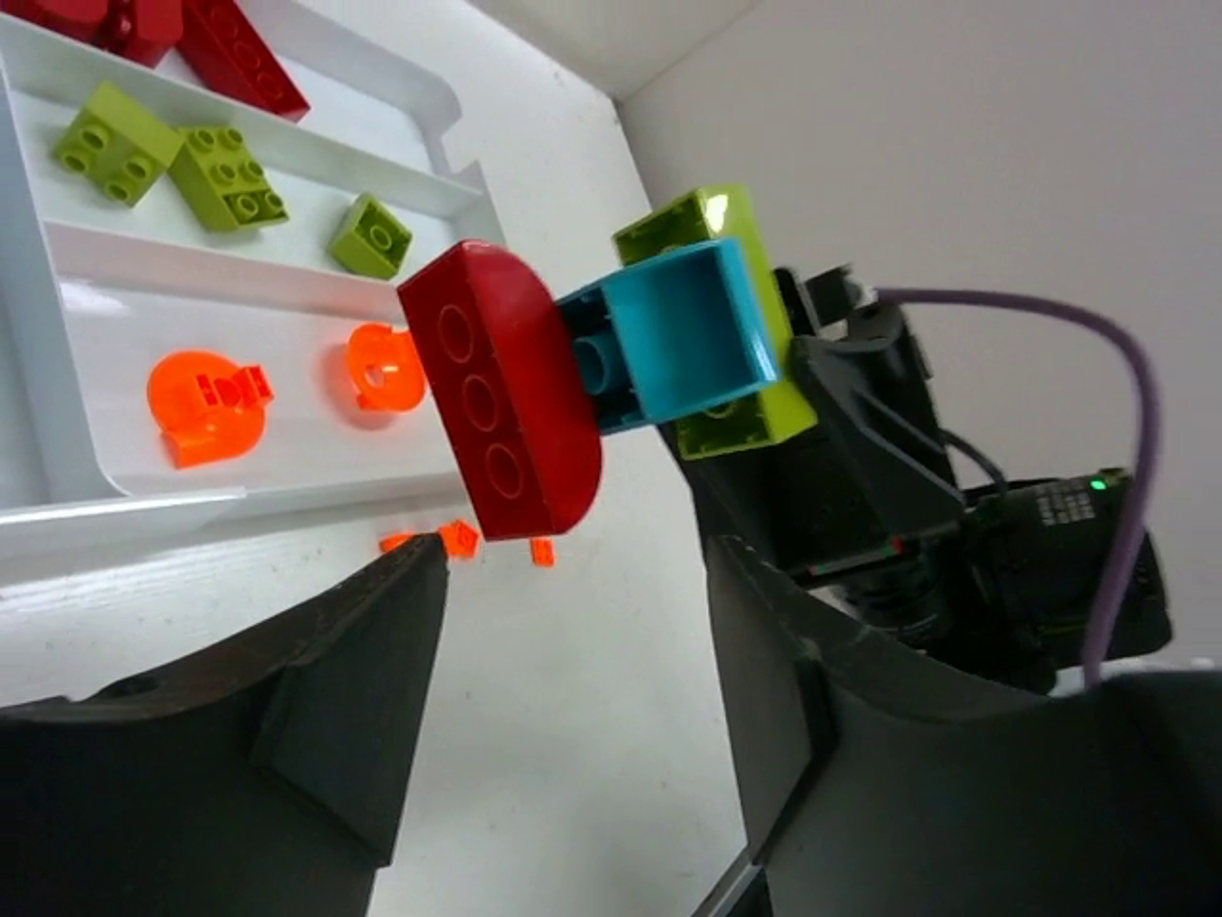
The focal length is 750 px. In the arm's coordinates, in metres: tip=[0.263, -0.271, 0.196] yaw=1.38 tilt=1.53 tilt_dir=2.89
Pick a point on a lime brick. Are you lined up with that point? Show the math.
Lime brick: pixel (117, 144)
Spot straight below the gripper: (155, 728)
Gap right in the image ≈ -0.094 m
Gap up in the image ≈ 0.191 m
Image right, in the arm's axes = (cos(yaw), sin(yaw)) = (cos(1.38), sin(1.38)) = (0.190, 0.982)
Image up, in the arm's axes = (-sin(yaw), cos(yaw)) = (-0.982, 0.190)
Move = gap right * image right + gap up * image up = -0.094 * (0.190, 0.982) + 0.191 * (-0.982, 0.190) = (-0.205, -0.056) m
Goal = tip + move = (0.263, -0.271) + (-0.205, -0.056) = (0.058, -0.327) m
Length of the move = sqrt((-0.205)^2 + (-0.056)^2) = 0.213 m
Lined up (within 0.02 m)? 0.213 >= 0.02, so no
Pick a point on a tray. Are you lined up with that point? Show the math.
Tray: pixel (111, 287)
Spot straight below the gripper: (155, 728)
Gap right in the image ≈ -0.071 m
Gap up in the image ≈ 0.151 m
Image right, in the arm's axes = (cos(yaw), sin(yaw)) = (cos(1.38), sin(1.38)) = (0.190, 0.982)
Image up, in the arm's axes = (-sin(yaw), cos(yaw)) = (-0.982, 0.190)
Move = gap right * image right + gap up * image up = -0.071 * (0.190, 0.982) + 0.151 * (-0.982, 0.190) = (-0.162, -0.041) m
Goal = tip + move = (0.263, -0.271) + (-0.162, -0.041) = (0.101, -0.312) m
Length of the move = sqrt((-0.162)^2 + (-0.041)^2) = 0.167 m
Lined up (within 0.02 m)? 0.167 >= 0.02, so no
